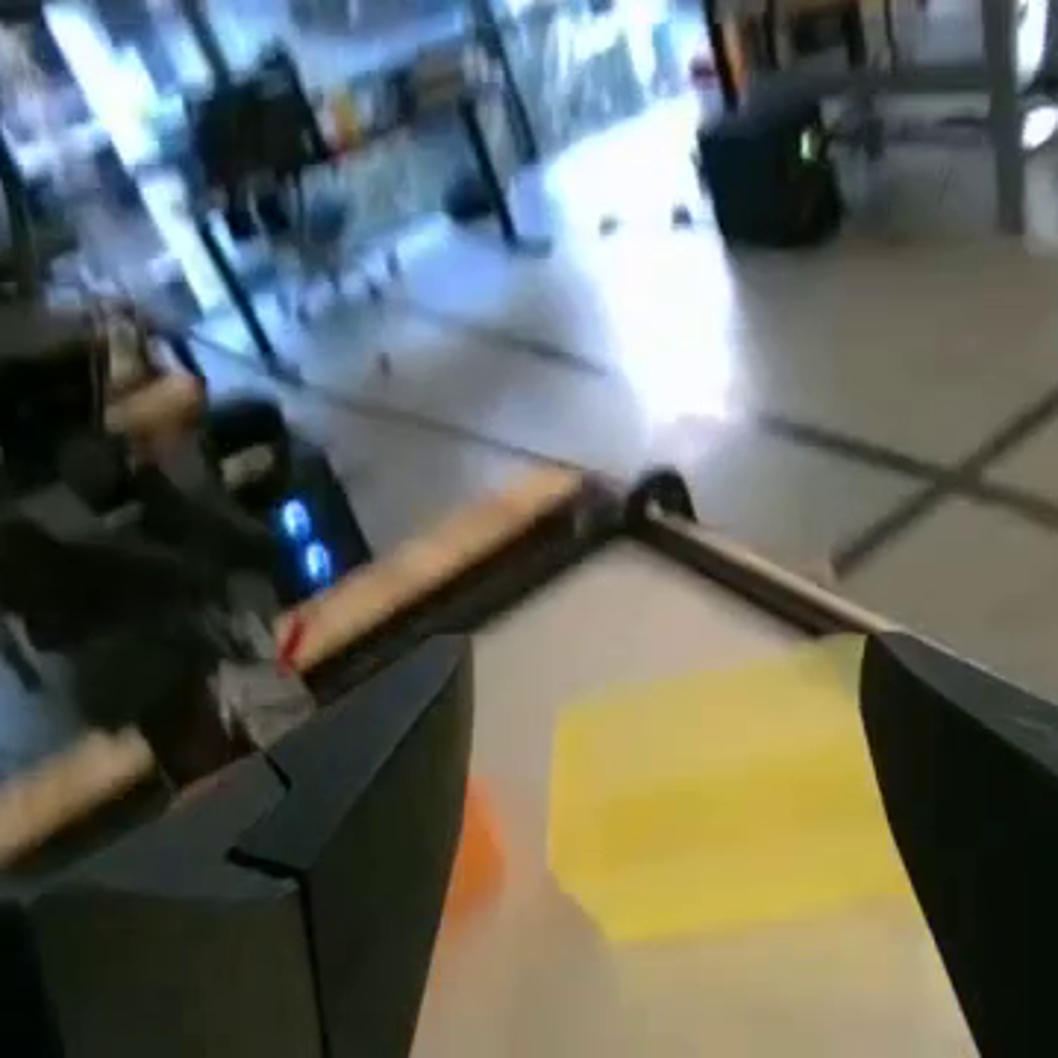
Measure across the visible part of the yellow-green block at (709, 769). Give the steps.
Real span ≈ 13.6 cm
Opposite edges: (692, 676), (738, 927)
Span in pixels = √((738 - 692)² + (927 - 676)²) = 255 px
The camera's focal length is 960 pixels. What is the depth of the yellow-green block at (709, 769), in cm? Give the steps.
Depth = focal length × real span / span in pixels = 960 × 13.6 / 255 = 51.2 cm
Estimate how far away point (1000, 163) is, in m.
3.25
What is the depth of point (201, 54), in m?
4.02
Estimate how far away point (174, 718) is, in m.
0.66
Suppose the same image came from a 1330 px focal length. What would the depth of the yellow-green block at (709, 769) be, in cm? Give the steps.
Depth = focal length × real span / span in pixels = 1330 × 13.6 / 255 = 70.9 cm
